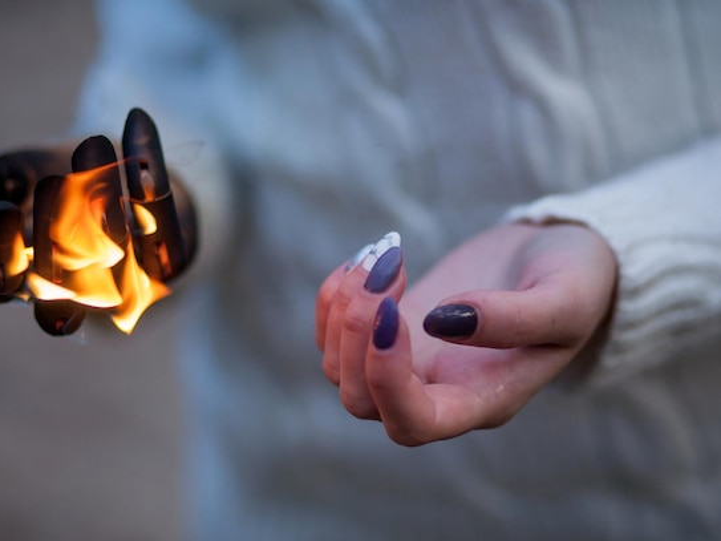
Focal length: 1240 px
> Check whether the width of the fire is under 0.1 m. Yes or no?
yes
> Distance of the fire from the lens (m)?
approximately 0.501 m
